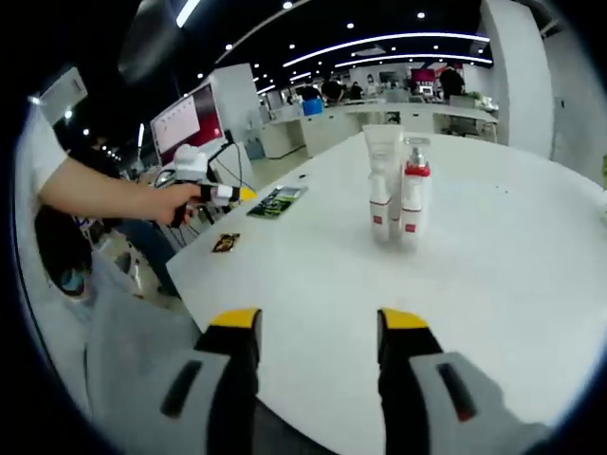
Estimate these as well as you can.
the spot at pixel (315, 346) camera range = 0.21 m
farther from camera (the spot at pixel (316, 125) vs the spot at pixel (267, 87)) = the spot at pixel (267, 87)
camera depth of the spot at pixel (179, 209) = 0.31 m
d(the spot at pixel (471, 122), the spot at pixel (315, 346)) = 3.36 m
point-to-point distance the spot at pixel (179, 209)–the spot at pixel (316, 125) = 2.96 m
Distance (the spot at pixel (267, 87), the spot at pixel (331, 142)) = 3.50 m
